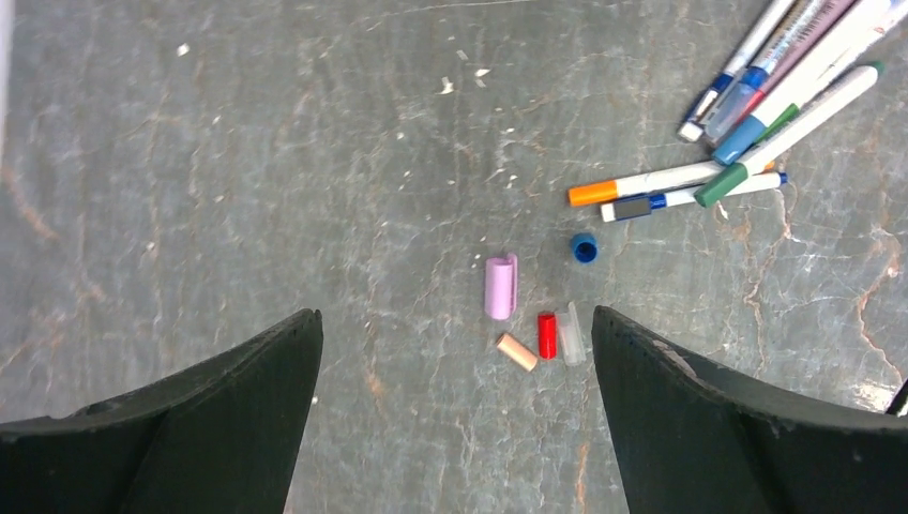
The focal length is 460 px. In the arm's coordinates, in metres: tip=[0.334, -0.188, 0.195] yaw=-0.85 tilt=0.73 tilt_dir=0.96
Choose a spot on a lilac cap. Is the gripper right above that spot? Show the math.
Lilac cap: pixel (499, 265)
Going straight down, the gripper lands at: (512, 239)
Error right in the image ≈ -0.007 m
Error up in the image ≈ -0.014 m
Image right, in the arm's axes = (cos(yaw), sin(yaw)) = (cos(-0.85), sin(-0.85)) = (0.660, -0.751)
Image up, in the arm's axes = (-sin(yaw), cos(yaw)) = (0.751, 0.660)
Move = error right * image right + error up * image up = -0.007 * (0.660, -0.751) + (-0.014) * (0.751, 0.660) = (-0.015, -0.004) m
Target = tip + move = (0.334, -0.188) + (-0.015, -0.004) = (0.319, -0.192) m
Length of the move = sqrt((-0.015)^2 + (-0.004)^2) = 0.016 m
Lined up (within 0.02 m)? 0.016 < 0.02, so yes
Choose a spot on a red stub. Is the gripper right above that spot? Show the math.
Red stub: pixel (546, 318)
Going straight down, the gripper lands at: (512, 239)
Error right in the image ≈ 0.025 m
Error up in the image ≈ -0.055 m
Image right, in the arm's axes = (cos(yaw), sin(yaw)) = (cos(-0.85), sin(-0.85)) = (0.660, -0.751)
Image up, in the arm's axes = (-sin(yaw), cos(yaw)) = (0.751, 0.660)
Move = error right * image right + error up * image up = 0.025 * (0.660, -0.751) + (-0.055) * (0.751, 0.660) = (-0.025, -0.055) m
Target = tip + move = (0.334, -0.188) + (-0.025, -0.055) = (0.309, -0.243) m
Length of the move = sqrt((-0.025)^2 + (-0.055)^2) = 0.060 m
Lined up (within 0.02 m)? 0.060 >= 0.02, so no
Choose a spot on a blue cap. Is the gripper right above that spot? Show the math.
Blue cap: pixel (752, 127)
Going straight down, the gripper lands at: (512, 239)
Error right in the image ≈ 0.141 m
Error up in the image ≈ 0.071 m
Image right, in the arm's axes = (cos(yaw), sin(yaw)) = (cos(-0.85), sin(-0.85)) = (0.660, -0.751)
Image up, in the arm's axes = (-sin(yaw), cos(yaw)) = (0.751, 0.660)
Move = error right * image right + error up * image up = 0.141 * (0.660, -0.751) + 0.071 * (0.751, 0.660) = (0.146, -0.059) m
Target = tip + move = (0.334, -0.188) + (0.146, -0.059) = (0.480, -0.247) m
Length of the move = sqrt(0.146^2 + (-0.059)^2) = 0.157 m
Lined up (within 0.02 m)? 0.157 >= 0.02, so no
